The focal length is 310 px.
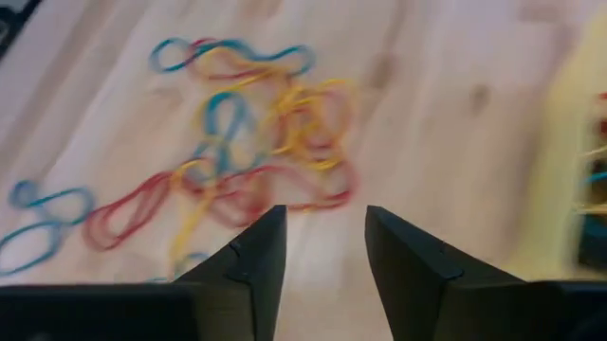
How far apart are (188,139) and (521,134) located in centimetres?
23.2

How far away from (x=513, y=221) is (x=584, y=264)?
40 mm

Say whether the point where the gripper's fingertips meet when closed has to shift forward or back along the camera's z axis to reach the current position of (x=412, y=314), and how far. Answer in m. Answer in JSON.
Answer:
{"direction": "back", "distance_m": 0.036}

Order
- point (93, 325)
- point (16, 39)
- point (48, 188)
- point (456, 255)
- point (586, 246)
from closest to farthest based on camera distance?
point (93, 325)
point (456, 255)
point (586, 246)
point (48, 188)
point (16, 39)

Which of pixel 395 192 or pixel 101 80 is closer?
pixel 395 192

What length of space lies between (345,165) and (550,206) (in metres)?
0.12

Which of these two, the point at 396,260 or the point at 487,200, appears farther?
the point at 487,200

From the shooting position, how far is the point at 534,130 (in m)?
0.19

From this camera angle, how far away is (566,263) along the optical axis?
171 millimetres

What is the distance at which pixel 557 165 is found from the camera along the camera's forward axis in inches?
7.23

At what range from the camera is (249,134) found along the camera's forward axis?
0.758 ft

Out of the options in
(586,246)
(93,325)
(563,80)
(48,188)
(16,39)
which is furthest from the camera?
(16,39)

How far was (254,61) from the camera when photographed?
0.25 meters

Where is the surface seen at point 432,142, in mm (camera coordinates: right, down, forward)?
(86, -18, 204)

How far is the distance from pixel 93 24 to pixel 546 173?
0.40 meters

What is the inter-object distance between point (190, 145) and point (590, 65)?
28.1 centimetres

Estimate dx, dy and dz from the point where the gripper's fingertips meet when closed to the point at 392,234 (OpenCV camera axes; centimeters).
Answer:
(1.4, -0.1, -2.7)

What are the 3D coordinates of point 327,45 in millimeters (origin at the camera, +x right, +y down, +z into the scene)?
(21, -98, 244)

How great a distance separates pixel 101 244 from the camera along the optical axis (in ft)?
0.74

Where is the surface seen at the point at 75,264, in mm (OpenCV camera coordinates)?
(-165, 70, 224)

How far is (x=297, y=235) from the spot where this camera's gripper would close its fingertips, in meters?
0.10

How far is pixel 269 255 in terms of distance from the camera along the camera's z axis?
74mm

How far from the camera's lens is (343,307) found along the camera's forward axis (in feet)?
0.60

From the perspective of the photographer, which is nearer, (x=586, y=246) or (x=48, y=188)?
(x=586, y=246)

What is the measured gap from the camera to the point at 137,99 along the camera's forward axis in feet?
0.86

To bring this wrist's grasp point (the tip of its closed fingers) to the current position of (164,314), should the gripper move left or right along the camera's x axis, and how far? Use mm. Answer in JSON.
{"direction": "left", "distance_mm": 26}

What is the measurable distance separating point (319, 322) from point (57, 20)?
0.39 meters
